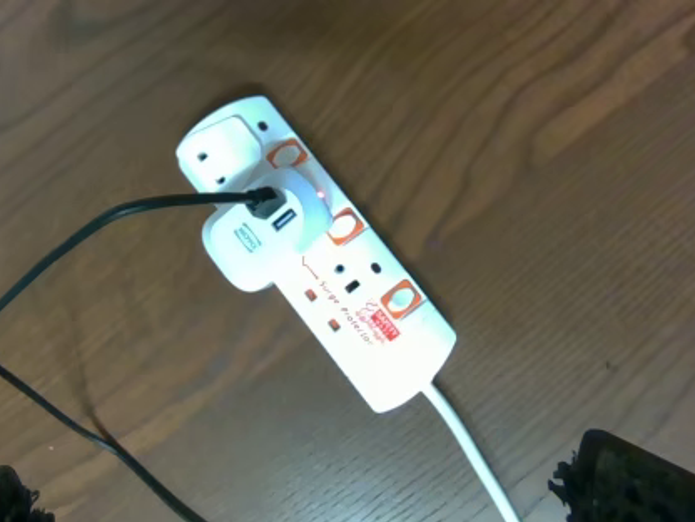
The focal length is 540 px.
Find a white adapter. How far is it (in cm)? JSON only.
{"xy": [309, 250], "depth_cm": 32.0}
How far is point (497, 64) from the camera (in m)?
0.327
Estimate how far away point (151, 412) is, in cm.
36.4
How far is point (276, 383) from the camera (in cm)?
34.9
